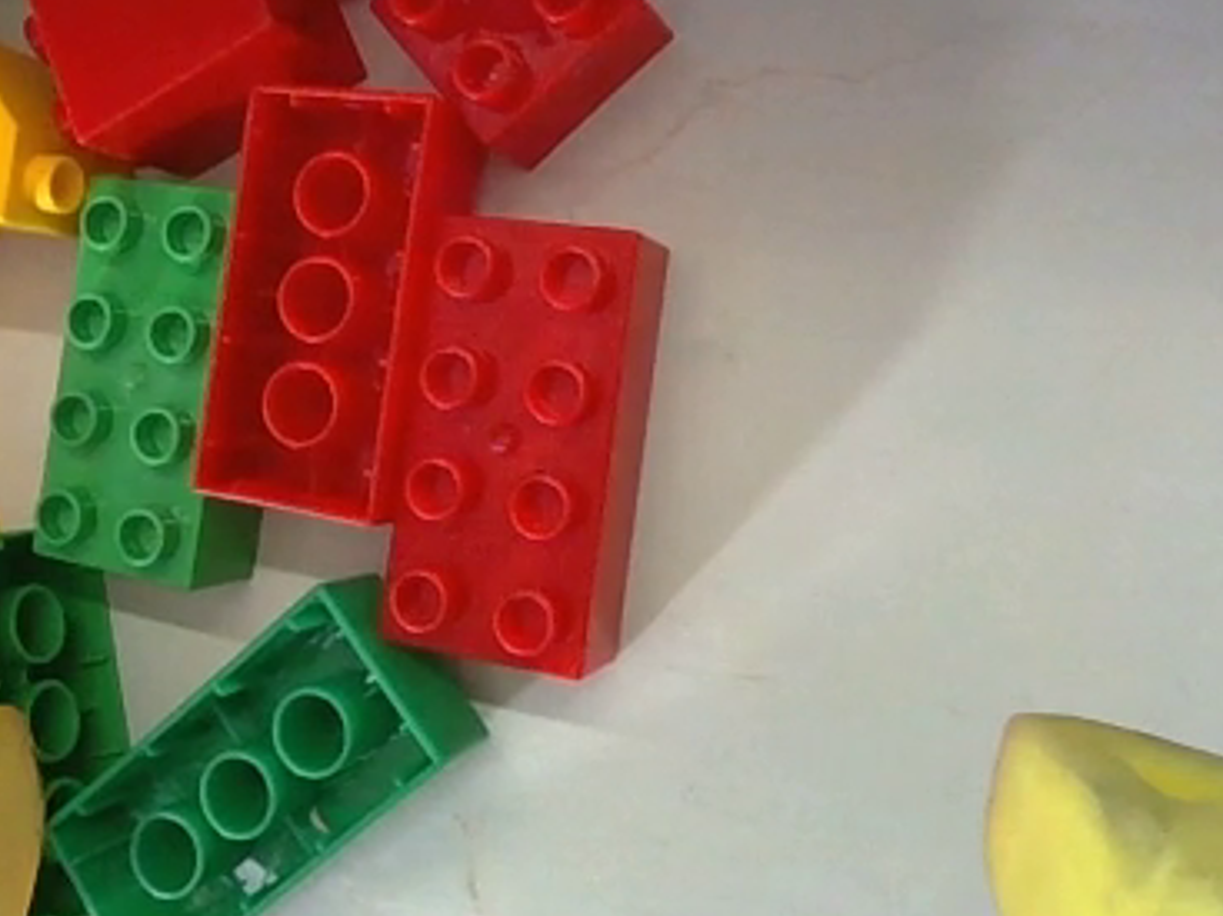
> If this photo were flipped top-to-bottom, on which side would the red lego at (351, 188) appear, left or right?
left
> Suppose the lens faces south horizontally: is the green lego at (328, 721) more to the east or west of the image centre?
east
